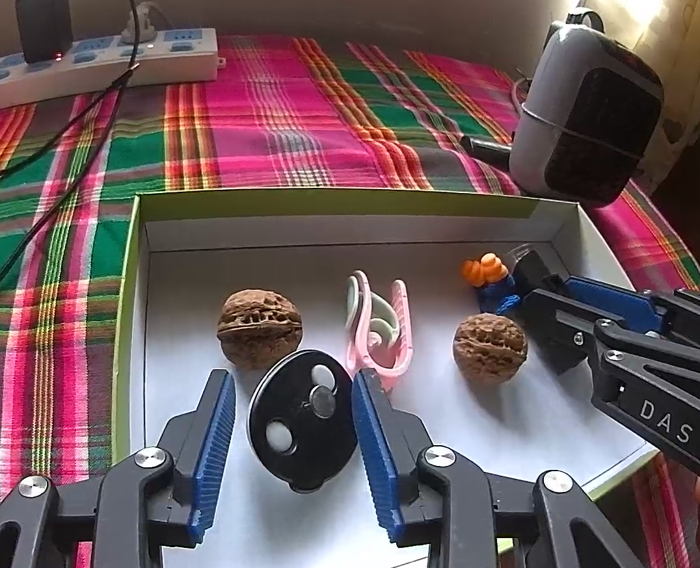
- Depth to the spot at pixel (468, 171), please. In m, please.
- 0.265 m
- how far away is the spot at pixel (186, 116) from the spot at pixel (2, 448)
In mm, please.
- 227 mm
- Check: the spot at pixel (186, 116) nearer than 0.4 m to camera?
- yes
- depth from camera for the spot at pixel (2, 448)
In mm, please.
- 95 mm
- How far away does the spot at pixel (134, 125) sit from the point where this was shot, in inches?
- 8.7 in
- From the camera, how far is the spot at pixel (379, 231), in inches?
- 7.5 in
